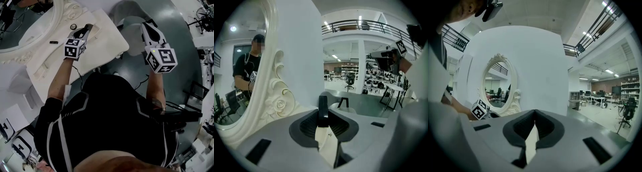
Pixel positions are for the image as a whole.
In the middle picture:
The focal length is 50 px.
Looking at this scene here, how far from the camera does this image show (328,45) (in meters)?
2.486

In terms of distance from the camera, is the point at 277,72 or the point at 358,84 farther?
the point at 358,84

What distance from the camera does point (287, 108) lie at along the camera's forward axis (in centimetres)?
21.3

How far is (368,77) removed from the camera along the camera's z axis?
1.690 m

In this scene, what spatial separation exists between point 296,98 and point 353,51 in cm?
445.8

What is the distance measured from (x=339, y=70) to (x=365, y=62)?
4165 mm

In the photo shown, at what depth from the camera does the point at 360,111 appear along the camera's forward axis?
109.8 centimetres

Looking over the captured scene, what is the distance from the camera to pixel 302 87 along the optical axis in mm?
360

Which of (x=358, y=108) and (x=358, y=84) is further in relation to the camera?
(x=358, y=84)

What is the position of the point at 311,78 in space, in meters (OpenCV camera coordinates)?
(-0.089, -0.064, 0.448)

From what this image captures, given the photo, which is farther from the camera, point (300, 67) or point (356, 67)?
point (356, 67)

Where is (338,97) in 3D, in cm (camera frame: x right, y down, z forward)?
(28.6, 20.3, 81.1)

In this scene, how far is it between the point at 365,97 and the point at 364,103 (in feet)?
1.832

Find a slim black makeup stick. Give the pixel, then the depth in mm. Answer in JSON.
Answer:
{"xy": [323, 103], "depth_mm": 104}

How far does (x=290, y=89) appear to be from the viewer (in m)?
0.267

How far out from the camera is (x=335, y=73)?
227.50 inches

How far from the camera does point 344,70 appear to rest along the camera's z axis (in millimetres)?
5561

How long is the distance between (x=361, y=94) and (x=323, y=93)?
2.265 m
